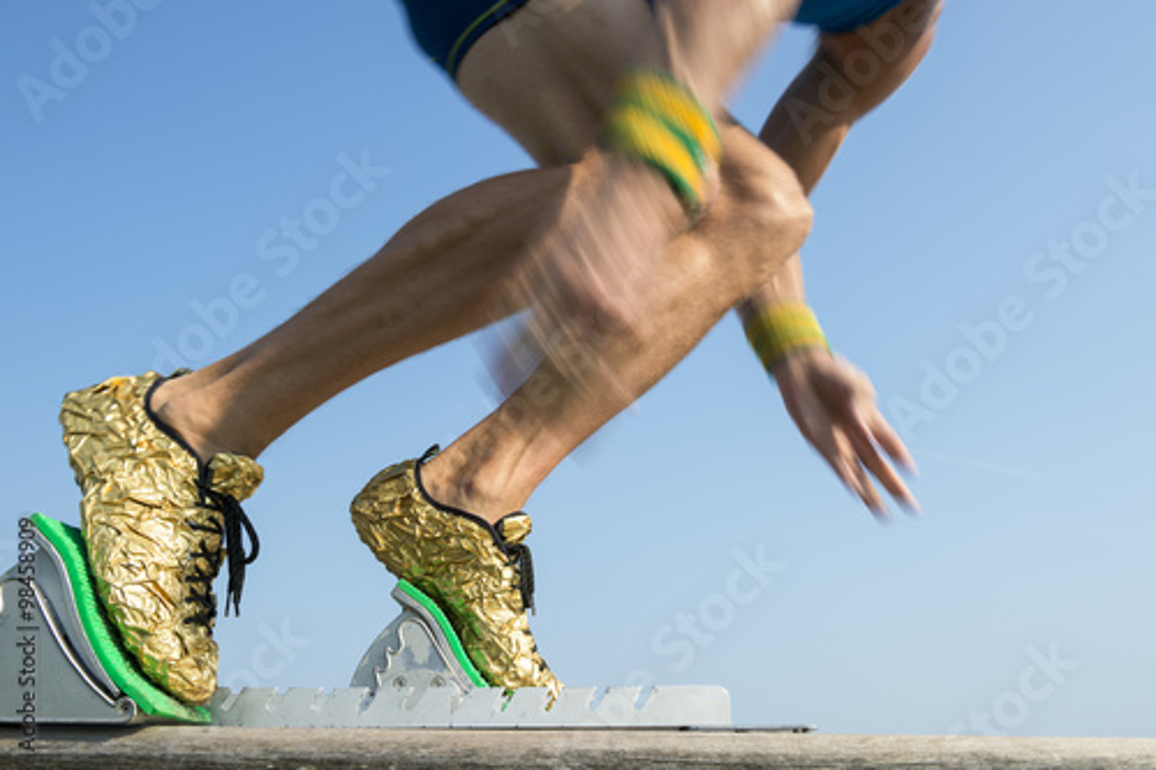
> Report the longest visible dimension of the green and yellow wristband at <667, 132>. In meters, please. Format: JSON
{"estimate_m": 0.09}
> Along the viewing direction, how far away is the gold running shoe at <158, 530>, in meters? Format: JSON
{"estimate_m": 1.43}
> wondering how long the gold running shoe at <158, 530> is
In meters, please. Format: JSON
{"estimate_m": 0.29}
